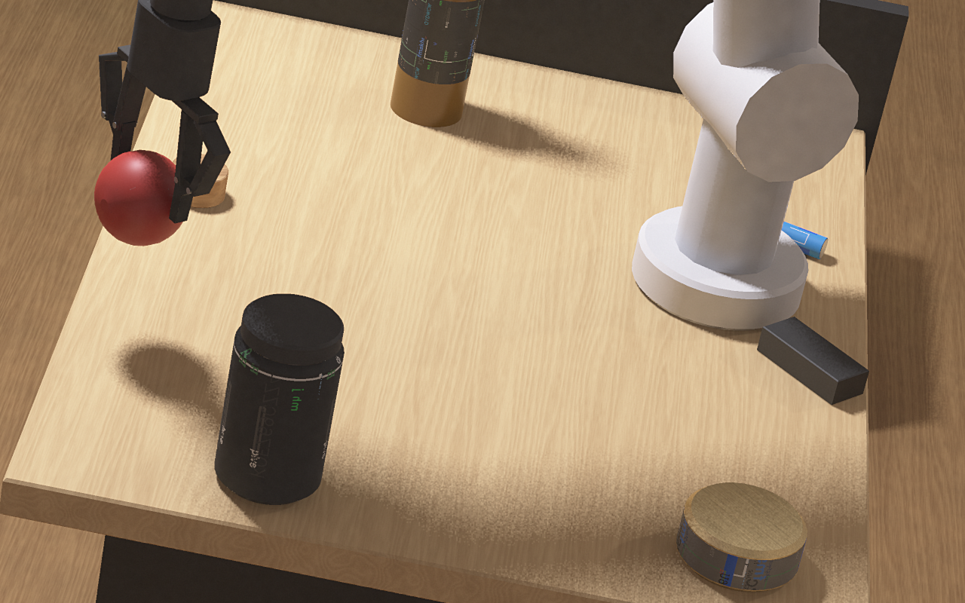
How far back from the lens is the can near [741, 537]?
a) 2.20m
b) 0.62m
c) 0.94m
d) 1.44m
a)

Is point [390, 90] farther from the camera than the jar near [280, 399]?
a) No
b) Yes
b)

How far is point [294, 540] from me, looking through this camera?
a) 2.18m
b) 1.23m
a)

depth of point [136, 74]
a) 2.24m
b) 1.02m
a)

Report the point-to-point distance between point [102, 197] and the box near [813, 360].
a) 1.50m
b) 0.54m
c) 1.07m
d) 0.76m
b)

